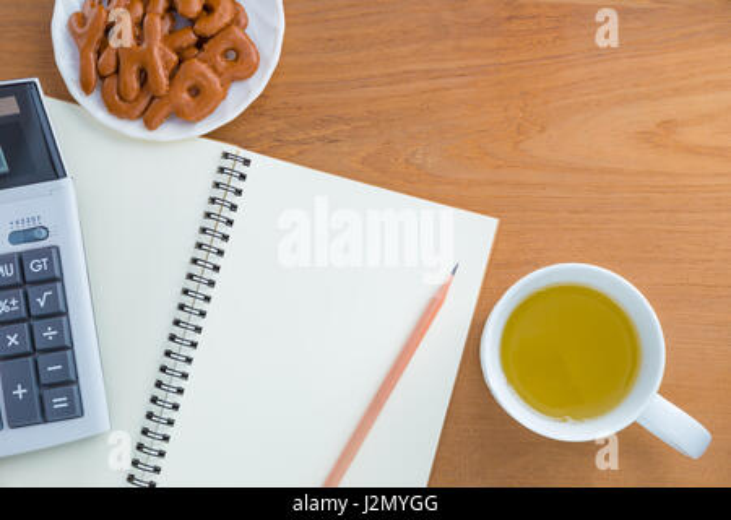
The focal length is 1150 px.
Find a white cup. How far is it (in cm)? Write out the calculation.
Pixel: (640, 390)
Edges: (501, 298), (707, 446)
Size in the image = √((707 - 501)² + (446 - 298)²) = 254 px
Real size ≈ 12.1 cm
Distance from the camera = focal length × real size / size in the image = 1150 × 12.1 / 254 = 54.8 cm
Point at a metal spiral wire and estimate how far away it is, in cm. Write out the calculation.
Pixel: (189, 320)
Edges: (140, 486), (237, 155)
Size in the image = √((237 - 140)² + (486 - 155)²) = 345 px
Real size ≈ 17.6 cm
Distance from the camera = focal length × real size / size in the image = 1150 × 17.6 / 345 = 58.7 cm
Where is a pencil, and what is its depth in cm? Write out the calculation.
Pixel: (389, 384)
Edges: (328, 486), (458, 264)
Size in the image = √((458 - 328)² + (486 - 264)²) = 257 px
Real size ≈ 13.1 cm
Distance from the camera = focal length × real size / size in the image = 1150 × 13.1 / 257 = 58.6 cm
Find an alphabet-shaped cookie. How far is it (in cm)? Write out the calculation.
Pixel: (147, 62)
Edges: (134, 99), (161, 15)
Size in the image = √((161 - 134)² + (99 - 15)²) = 88 px
Real size ≈ 4.4 cm
Distance from the camera = focal length × real size / size in the image = 1150 × 4.4 / 88 = 57.5 cm
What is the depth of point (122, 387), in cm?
58.2
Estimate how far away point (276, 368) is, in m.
0.59
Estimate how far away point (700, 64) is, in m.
0.60
